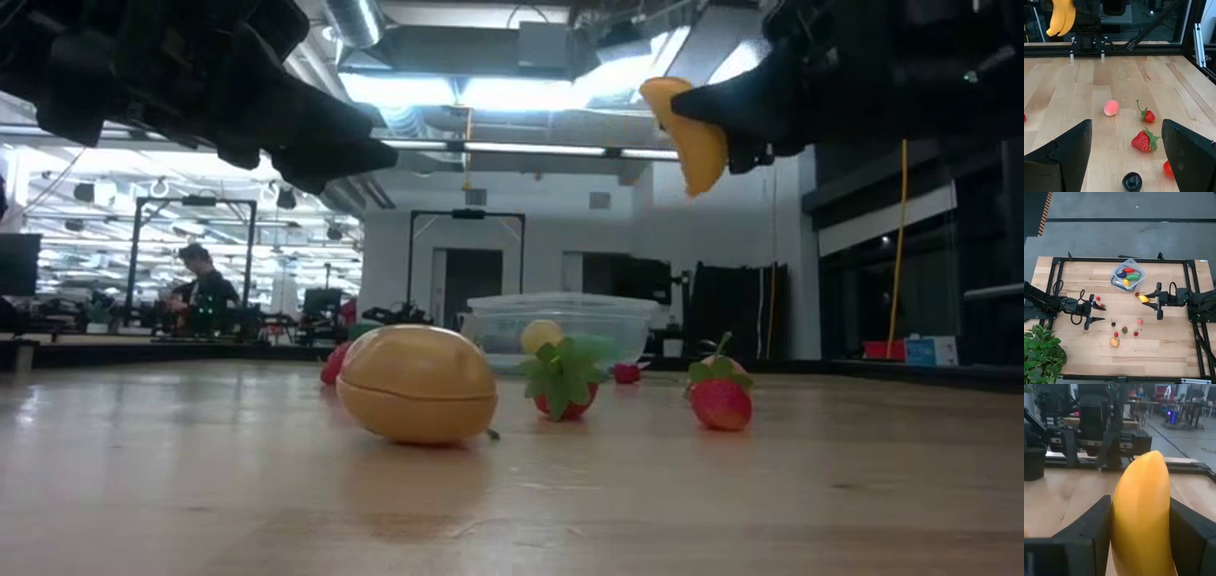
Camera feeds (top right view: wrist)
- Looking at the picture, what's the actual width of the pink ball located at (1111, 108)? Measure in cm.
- 3cm
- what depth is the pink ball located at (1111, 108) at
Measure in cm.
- 34cm
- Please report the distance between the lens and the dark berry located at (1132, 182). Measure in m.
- 0.21m
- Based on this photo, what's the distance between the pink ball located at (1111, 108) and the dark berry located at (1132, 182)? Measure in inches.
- 6in
